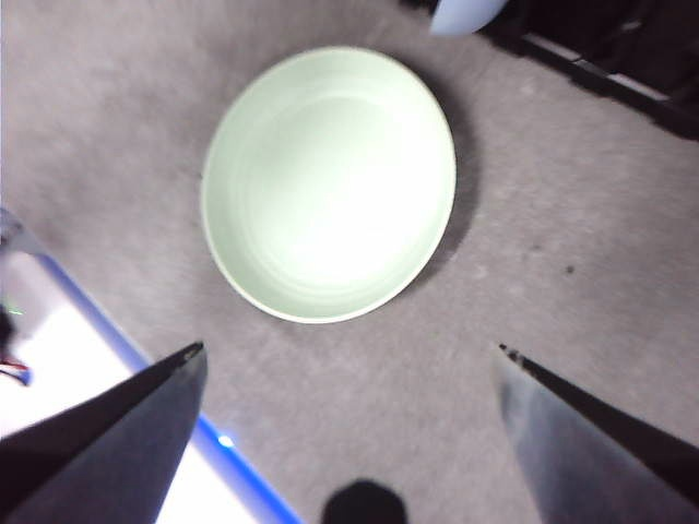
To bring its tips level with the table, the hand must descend 0.210 m.
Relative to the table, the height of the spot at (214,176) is 0.025 m.
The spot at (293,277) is 0.000 m above the table.
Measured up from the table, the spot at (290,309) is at 0.018 m.
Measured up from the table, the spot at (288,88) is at 0.019 m.
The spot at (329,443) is 0.000 m above the table.
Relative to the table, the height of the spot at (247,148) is 0.017 m.
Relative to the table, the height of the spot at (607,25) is 0.015 m.
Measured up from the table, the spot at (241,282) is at 0.022 m.
